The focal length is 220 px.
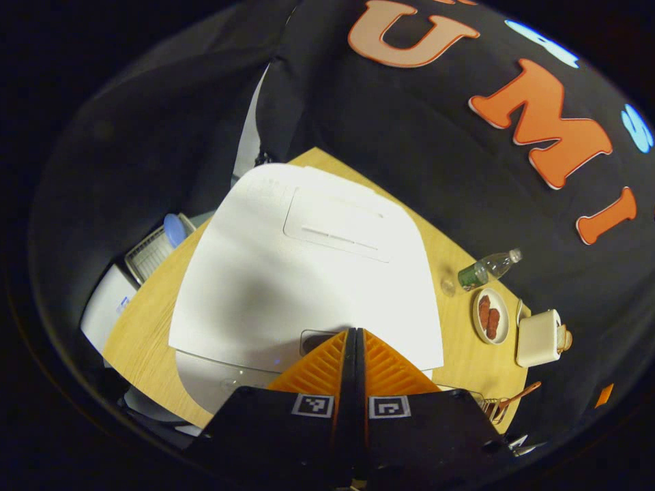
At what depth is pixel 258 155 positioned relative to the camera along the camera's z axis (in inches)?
37.54

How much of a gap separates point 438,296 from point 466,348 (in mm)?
183

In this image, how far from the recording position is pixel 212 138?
0.68 m

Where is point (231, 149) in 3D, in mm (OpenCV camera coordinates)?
(-468, -506, 868)

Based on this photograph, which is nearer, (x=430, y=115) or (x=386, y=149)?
(x=430, y=115)

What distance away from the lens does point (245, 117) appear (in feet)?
2.40

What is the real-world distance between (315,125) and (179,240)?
3.008 feet

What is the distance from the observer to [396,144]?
54.9 centimetres

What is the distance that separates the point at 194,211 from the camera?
1017 millimetres

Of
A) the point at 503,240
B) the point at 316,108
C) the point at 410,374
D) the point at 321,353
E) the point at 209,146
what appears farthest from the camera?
the point at 209,146

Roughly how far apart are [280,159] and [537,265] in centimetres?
114.5

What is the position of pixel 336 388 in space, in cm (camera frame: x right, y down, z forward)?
(0.1, 7.3, 7.9)

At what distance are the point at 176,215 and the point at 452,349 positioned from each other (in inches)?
50.80

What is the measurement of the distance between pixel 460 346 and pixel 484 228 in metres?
0.43

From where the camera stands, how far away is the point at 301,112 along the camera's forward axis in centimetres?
67.1

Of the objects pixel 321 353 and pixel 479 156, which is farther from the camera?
pixel 479 156

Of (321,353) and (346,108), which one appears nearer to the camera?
(321,353)

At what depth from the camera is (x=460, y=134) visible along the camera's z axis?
41.6 centimetres

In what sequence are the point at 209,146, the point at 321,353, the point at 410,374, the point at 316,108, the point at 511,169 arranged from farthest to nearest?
the point at 209,146
the point at 316,108
the point at 511,169
the point at 321,353
the point at 410,374

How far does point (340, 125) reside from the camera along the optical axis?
1.983 feet

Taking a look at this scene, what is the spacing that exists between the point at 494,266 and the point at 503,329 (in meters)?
0.35

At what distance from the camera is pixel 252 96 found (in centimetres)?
63.8

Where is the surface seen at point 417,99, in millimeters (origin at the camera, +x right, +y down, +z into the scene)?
(218, -440, 414)
